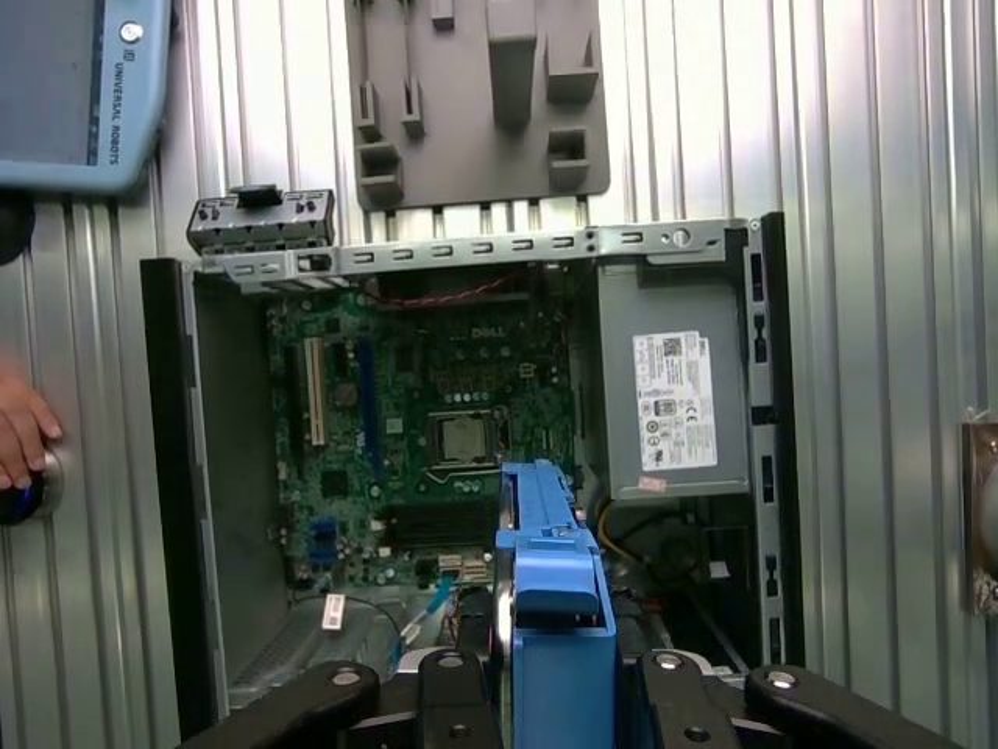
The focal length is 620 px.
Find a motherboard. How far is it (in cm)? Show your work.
Position in the image: (403, 406)
Endpoints: (276, 444), (574, 427)
Size in pixels = √((574 − 276)² + (444 − 427)²) = 298 px
Physical size ≈ 24.4 cm
Depth = focal length × physical size / size in pixels = 620 × 24.4 / 298 = 50.8 cm
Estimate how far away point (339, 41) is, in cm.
50.7
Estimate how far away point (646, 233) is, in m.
0.334
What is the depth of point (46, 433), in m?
0.508
